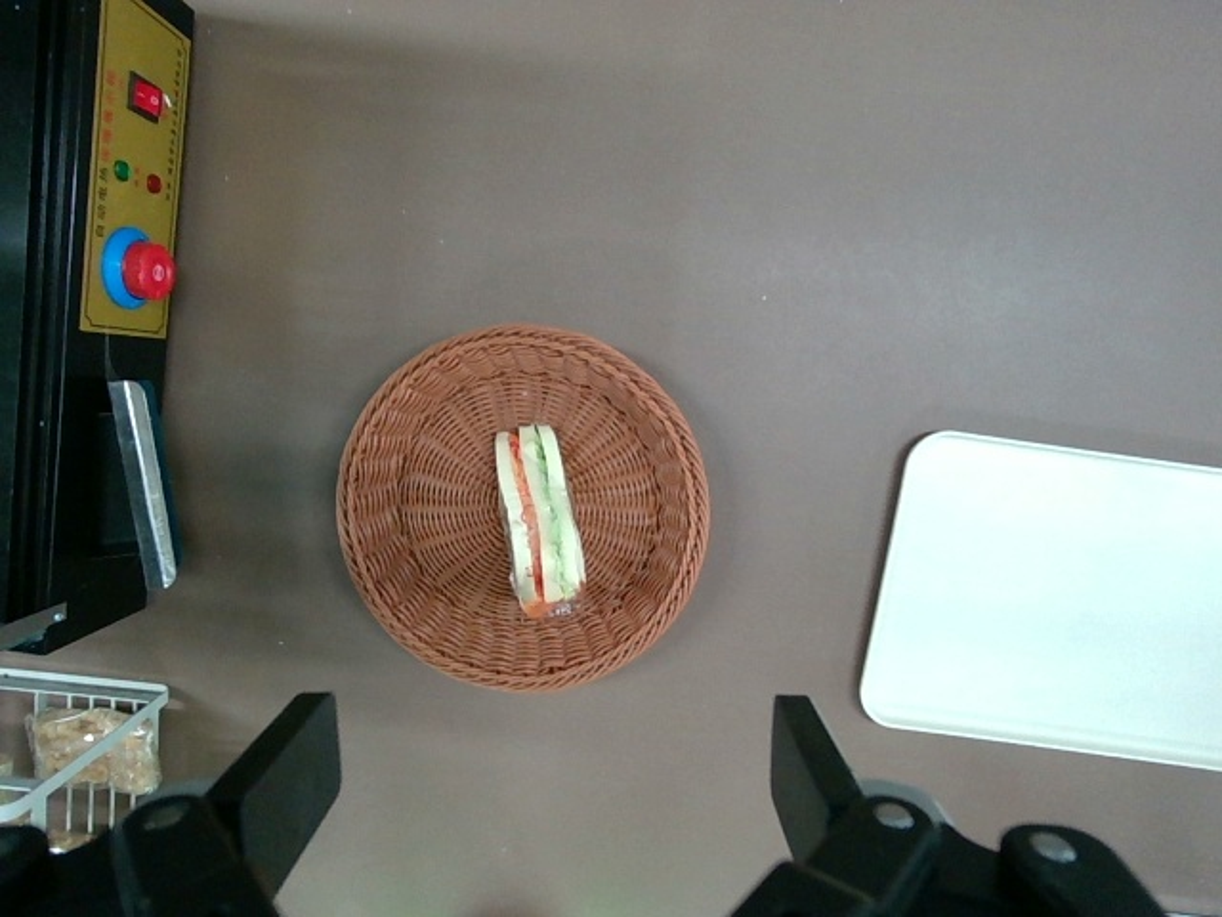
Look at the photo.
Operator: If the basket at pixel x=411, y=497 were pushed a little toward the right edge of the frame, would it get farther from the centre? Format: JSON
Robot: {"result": "no"}
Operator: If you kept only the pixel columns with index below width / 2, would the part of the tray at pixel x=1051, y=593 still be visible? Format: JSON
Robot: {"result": "no"}
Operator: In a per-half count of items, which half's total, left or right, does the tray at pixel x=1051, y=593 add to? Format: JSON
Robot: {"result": "right"}
